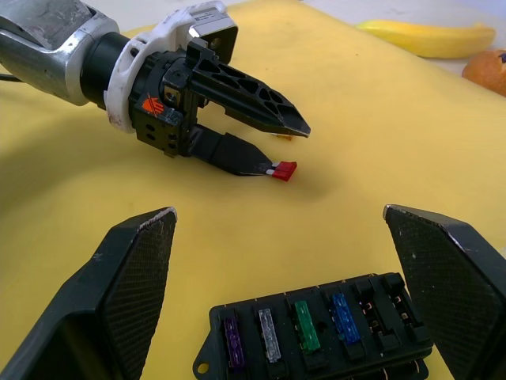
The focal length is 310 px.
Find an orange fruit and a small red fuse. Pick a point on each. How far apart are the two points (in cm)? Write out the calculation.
Orange fruit: at (485, 70), depth ≈ 33.9 cm
Small red fuse: at (284, 170), depth ≈ 24.8 cm
Gap across the image ≈ 25.9 cm
Depth gap = 33.9 − 24.8 = 9.1 cm
Straight-line distance = √(gap across the image² + depth gap²) = √(25.9² + 9.1²) = 27.5 cm
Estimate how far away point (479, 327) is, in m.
0.062
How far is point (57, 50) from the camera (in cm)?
18.5
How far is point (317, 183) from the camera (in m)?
0.245
